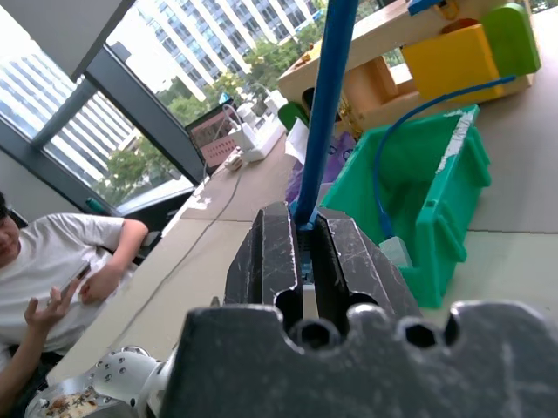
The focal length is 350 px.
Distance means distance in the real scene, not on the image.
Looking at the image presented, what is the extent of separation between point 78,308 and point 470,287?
3.529 feet

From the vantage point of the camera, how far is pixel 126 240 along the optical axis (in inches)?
44.95

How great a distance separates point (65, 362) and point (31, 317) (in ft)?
0.890

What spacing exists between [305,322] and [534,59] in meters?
0.410

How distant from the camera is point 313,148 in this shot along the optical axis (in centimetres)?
7.8

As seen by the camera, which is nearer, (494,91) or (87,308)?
(494,91)

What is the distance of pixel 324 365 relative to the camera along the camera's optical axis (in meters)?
0.051

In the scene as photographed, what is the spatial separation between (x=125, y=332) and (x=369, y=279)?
2.058ft

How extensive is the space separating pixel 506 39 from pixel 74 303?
1152 mm

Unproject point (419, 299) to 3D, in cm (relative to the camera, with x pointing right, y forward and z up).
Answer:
(11.4, 26.7, -7.1)

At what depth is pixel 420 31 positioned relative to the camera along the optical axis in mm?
375

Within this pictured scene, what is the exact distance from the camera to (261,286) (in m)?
0.065

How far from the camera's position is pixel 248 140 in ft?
2.454

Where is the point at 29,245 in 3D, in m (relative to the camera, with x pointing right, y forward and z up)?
(-0.753, 1.051, -0.113)

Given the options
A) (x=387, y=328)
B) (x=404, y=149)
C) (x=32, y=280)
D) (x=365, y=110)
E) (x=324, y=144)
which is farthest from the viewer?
(x=32, y=280)

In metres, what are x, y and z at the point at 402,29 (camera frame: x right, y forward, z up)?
(0.145, 0.383, 0.202)

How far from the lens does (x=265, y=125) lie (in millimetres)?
785

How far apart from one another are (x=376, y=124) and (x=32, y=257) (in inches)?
42.09

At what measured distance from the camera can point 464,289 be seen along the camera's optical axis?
26.3 centimetres

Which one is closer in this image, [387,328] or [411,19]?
[387,328]

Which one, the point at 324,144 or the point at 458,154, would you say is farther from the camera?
the point at 458,154

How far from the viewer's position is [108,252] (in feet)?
3.862

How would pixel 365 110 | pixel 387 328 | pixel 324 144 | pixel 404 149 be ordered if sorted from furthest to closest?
pixel 365 110, pixel 404 149, pixel 324 144, pixel 387 328
